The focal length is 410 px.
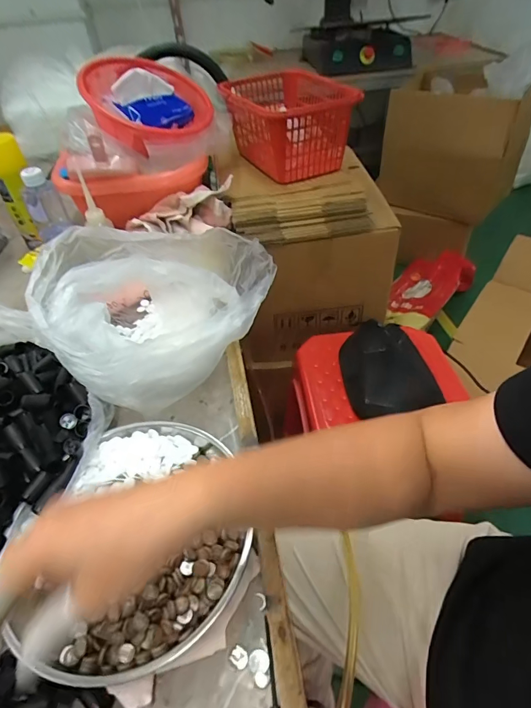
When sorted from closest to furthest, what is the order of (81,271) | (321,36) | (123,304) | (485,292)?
(81,271)
(123,304)
(485,292)
(321,36)

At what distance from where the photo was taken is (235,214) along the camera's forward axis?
0.739 meters

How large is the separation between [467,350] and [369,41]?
1.106 metres

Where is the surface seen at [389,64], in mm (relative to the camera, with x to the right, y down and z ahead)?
(410, -963, 1377)

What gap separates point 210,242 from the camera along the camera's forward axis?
55.1 centimetres

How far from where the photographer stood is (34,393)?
0.459 metres

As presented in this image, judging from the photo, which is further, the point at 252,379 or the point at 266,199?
the point at 252,379

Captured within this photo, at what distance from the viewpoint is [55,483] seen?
413 mm

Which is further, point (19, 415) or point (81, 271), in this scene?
point (81, 271)

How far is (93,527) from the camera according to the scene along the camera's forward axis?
0.741ft

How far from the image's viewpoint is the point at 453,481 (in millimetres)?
310

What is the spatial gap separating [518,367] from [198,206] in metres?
0.918

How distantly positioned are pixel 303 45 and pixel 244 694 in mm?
2163

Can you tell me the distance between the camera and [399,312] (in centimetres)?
146.6

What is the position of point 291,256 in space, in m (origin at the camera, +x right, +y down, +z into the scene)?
(0.050, -0.186, 0.790)

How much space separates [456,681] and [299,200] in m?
0.685

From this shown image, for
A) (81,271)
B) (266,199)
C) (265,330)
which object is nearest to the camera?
(81,271)

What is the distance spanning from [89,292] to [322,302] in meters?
0.501

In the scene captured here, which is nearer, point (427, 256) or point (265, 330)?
point (265, 330)

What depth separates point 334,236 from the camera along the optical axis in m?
0.772

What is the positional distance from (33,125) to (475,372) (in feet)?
4.312

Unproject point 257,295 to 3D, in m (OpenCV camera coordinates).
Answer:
(-0.010, -0.074, 0.526)

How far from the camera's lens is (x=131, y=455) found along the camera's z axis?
1.445ft
